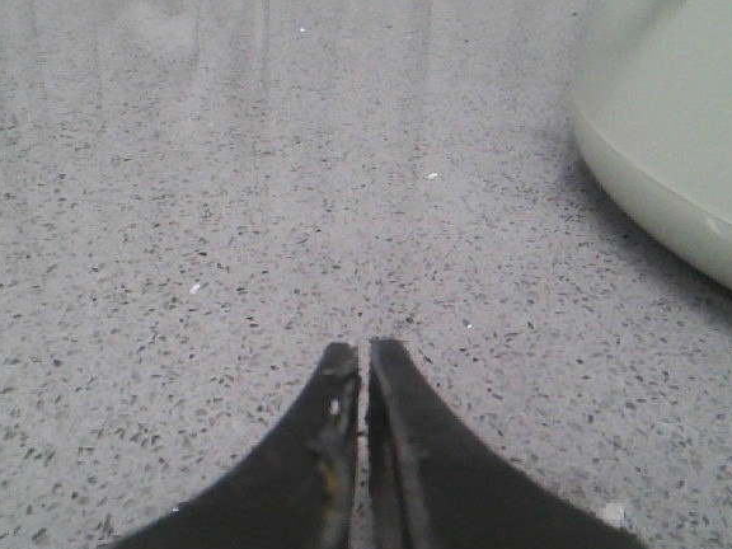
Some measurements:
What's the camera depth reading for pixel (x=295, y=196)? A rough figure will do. approximately 25 cm
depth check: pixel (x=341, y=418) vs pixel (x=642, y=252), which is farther pixel (x=642, y=252)
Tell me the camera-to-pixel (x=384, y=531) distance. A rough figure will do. approximately 10 cm
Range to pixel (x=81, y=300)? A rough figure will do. approximately 19 cm
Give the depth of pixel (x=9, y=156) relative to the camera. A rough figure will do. approximately 26 cm
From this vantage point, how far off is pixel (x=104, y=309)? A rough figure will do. approximately 19 cm
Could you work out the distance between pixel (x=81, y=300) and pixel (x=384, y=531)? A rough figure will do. approximately 14 cm
